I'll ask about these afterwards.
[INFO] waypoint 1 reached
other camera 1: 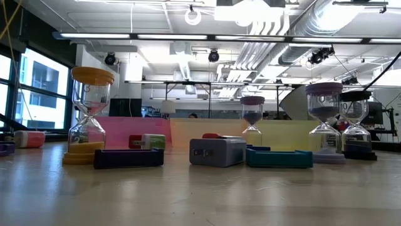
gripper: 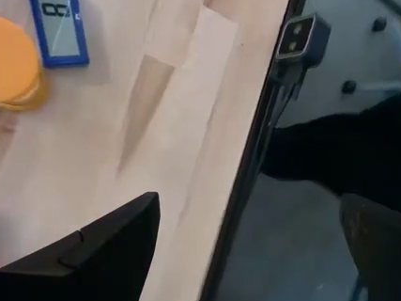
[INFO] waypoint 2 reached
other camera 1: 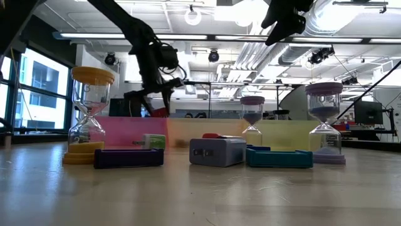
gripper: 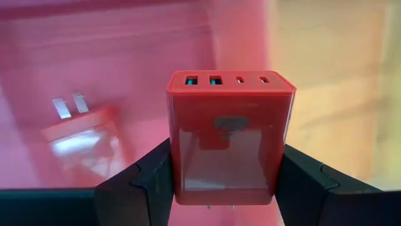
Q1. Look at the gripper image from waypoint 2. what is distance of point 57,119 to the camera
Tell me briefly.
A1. Point 57,119 has a depth from the camera of 16.1 centimeters.

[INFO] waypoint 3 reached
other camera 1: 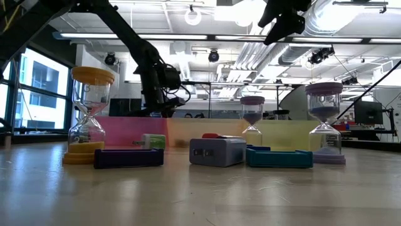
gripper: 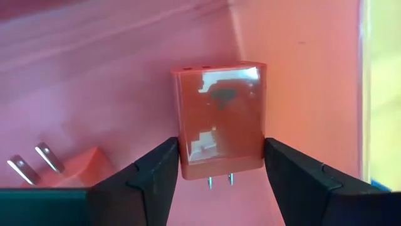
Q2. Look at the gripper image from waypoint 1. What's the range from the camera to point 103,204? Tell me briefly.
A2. Point 103,204 appears at a camera distance of 28.6 centimeters.

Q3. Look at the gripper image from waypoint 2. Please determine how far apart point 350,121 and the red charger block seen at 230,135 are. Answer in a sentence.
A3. Taking depth into account, point 350,121 and the red charger block seen at 230,135 are 22.6 centimeters apart.

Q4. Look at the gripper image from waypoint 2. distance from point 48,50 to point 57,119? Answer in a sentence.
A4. A string stretched from point 48,50 to point 57,119 would measure 5.3 centimeters.

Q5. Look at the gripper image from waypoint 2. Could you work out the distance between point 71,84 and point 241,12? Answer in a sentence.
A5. The vector from point 71,84 to point 241,12 has a length of 15.4 centimeters.

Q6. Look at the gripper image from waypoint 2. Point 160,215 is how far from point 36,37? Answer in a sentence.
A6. Point 160,215 lies at a distance from point 36,37 of about 15.8 centimeters.

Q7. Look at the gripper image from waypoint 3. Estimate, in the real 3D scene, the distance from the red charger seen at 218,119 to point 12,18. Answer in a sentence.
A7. The red charger seen at 218,119 and point 12,18 are 10.4 centimeters apart.

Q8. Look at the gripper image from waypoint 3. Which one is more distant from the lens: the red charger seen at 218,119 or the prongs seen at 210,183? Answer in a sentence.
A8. Of the red charger seen at 218,119 and the prongs seen at 210,183, the one sitting further away is the prongs.

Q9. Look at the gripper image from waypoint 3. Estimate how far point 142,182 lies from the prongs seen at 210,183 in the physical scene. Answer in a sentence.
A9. Taking depth into account, the prongs seen at 210,183 and point 142,182 are 8.8 centimeters apart.

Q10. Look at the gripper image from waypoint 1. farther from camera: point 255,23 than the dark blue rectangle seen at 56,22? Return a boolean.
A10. True

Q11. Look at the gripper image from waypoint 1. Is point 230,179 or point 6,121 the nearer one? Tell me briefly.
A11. Depth-wise, of point 230,179 and point 6,121, the nearer is point 6,121.

